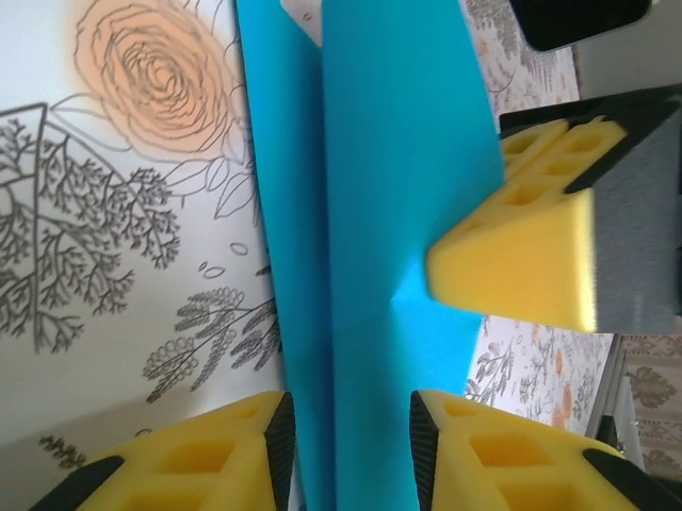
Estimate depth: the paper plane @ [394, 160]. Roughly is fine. 11 cm
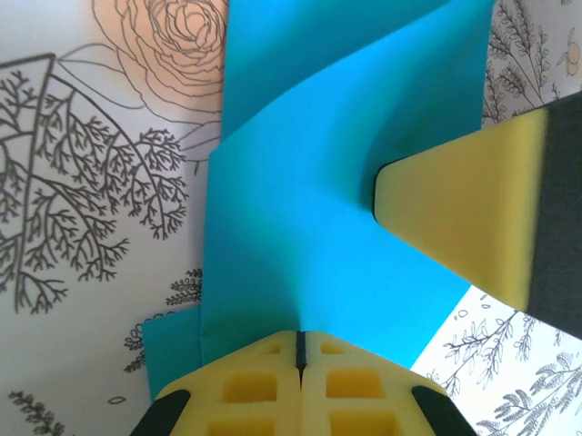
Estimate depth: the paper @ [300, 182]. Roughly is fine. 9 cm
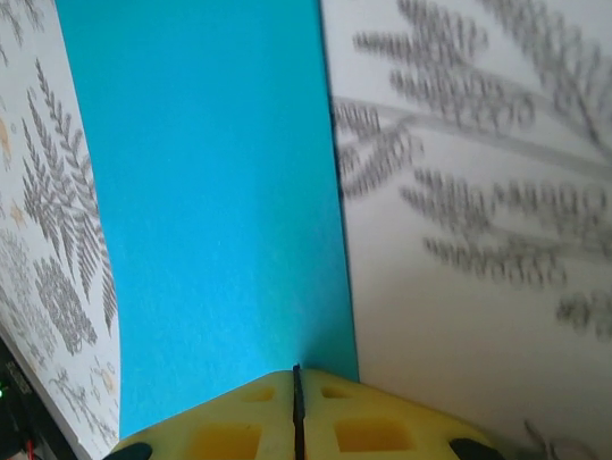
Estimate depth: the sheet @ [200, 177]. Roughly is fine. 10 cm
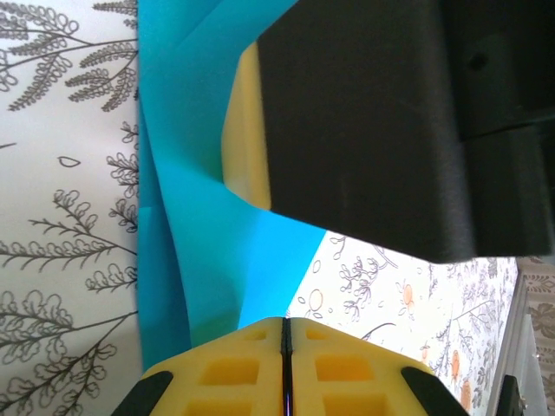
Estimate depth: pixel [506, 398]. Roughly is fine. 36 cm
